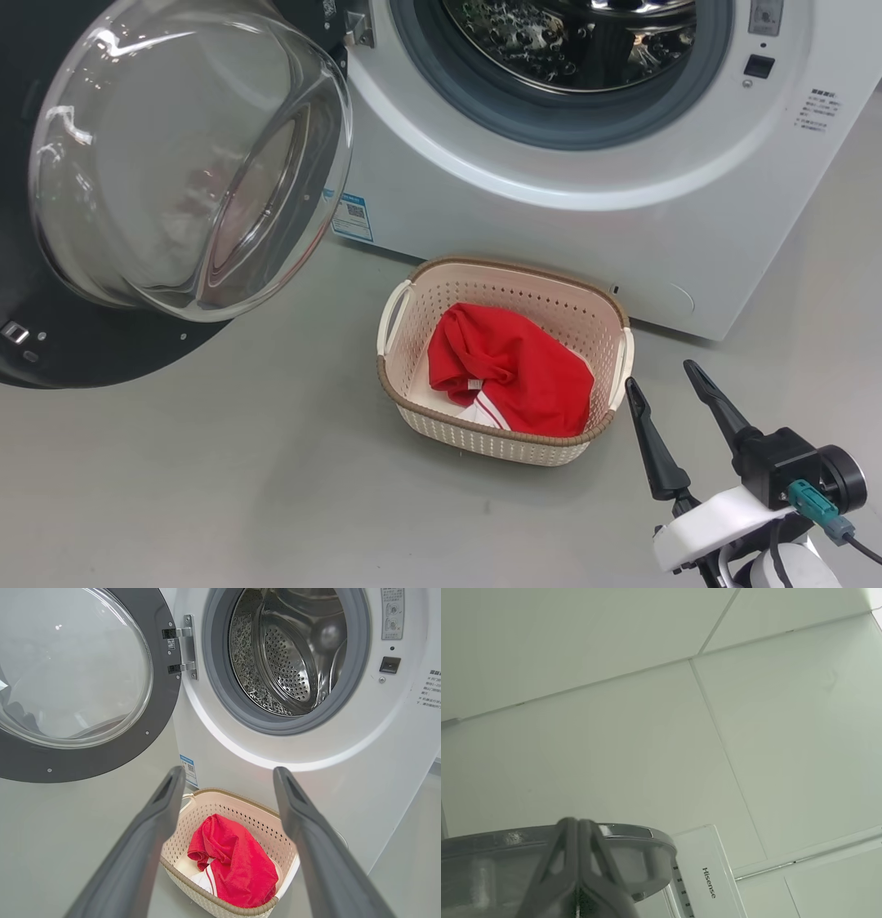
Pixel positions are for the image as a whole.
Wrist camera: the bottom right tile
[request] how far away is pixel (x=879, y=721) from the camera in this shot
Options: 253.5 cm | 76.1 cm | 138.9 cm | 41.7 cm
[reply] 138.9 cm
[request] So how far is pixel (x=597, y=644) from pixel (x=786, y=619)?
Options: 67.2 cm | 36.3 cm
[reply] 67.2 cm
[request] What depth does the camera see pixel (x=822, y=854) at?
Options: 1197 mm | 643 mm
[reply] 1197 mm
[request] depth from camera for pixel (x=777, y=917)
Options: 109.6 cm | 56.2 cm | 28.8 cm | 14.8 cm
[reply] 109.6 cm
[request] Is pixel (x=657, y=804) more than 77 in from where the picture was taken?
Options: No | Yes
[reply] No
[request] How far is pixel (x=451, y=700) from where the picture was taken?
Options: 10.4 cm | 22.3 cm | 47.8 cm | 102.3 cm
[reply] 102.3 cm
